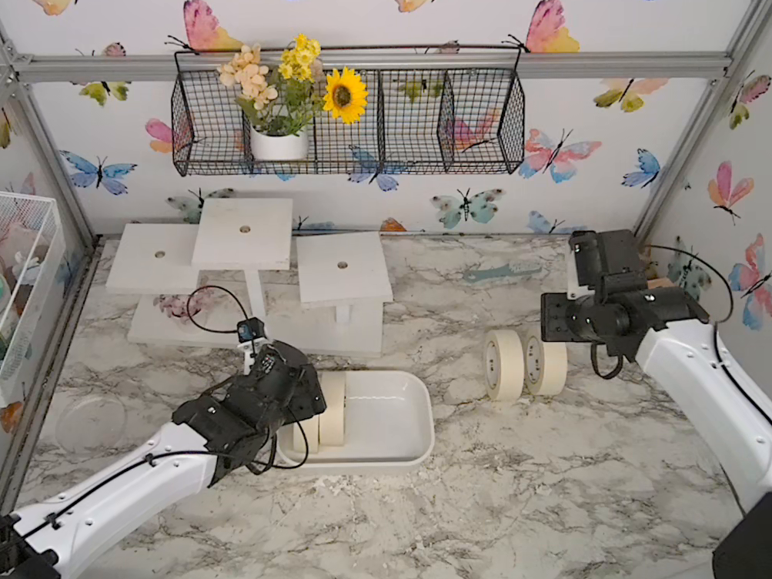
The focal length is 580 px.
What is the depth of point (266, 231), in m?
0.93
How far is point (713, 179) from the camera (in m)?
1.03
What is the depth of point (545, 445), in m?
0.94
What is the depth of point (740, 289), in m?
0.96
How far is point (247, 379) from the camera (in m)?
0.64
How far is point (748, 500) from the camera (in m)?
0.46
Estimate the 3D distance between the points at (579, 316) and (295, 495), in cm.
49.3
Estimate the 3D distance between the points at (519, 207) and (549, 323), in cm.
50.4
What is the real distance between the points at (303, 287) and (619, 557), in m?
0.61
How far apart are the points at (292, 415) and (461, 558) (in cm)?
33.3
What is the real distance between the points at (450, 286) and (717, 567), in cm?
72.2
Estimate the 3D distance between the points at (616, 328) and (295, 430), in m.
0.47
